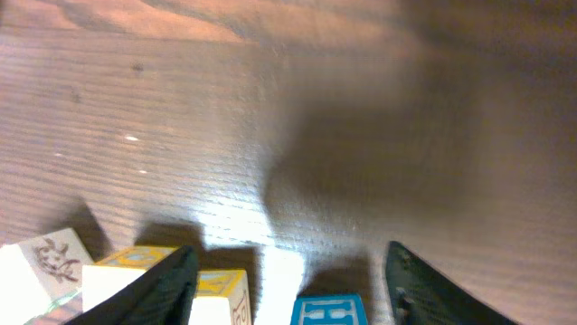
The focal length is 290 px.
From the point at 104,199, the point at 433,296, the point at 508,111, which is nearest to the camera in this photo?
the point at 433,296

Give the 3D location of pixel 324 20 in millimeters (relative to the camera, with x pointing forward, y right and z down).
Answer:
(134, 16, -65)

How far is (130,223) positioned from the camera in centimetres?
14.7

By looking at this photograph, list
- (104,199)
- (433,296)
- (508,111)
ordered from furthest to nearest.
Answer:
(104,199) > (508,111) > (433,296)

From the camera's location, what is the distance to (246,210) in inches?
5.49

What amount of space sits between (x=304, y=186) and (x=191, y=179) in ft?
0.181

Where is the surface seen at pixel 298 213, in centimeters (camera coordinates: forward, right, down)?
(13.6, 0.5, 2.3)

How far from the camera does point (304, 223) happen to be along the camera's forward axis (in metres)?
0.136

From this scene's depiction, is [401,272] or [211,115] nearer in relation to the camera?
[401,272]

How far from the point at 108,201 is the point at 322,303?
0.117 meters

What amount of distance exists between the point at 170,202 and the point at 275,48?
0.090 m

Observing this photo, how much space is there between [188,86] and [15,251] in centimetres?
10.3

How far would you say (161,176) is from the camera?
0.145 meters

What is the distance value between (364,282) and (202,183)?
0.089 m

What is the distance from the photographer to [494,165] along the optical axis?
0.125m

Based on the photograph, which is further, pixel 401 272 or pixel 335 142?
pixel 335 142

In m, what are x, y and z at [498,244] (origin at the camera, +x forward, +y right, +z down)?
(0.125, 0.090, 0.035)

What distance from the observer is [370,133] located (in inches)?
5.18

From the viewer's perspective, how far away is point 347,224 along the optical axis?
5.25 inches

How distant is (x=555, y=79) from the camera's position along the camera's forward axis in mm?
122

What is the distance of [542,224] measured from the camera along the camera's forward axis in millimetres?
123

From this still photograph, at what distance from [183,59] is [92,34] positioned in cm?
5.2

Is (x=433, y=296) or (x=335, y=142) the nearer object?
(x=433, y=296)
